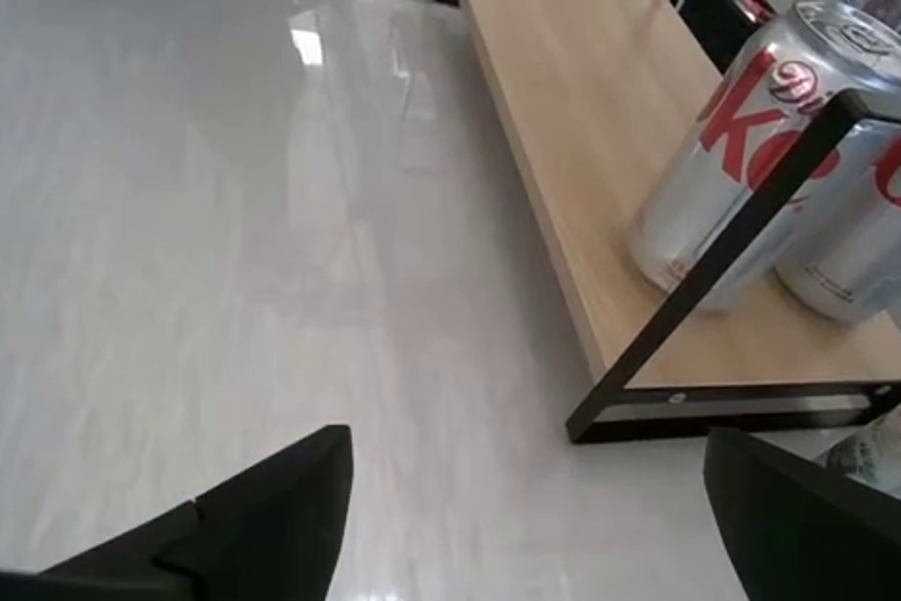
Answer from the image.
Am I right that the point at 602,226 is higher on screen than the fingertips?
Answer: Yes.
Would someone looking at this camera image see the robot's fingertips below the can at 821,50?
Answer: Yes.
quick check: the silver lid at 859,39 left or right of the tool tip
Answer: Right!
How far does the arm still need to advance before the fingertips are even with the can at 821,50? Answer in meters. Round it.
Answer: 0.14 meters along the approach axis.
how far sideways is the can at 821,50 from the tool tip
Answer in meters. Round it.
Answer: 0.11 meters right, roughly.
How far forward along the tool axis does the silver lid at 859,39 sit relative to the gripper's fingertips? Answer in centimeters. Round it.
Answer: 15 centimeters from the fingertips.
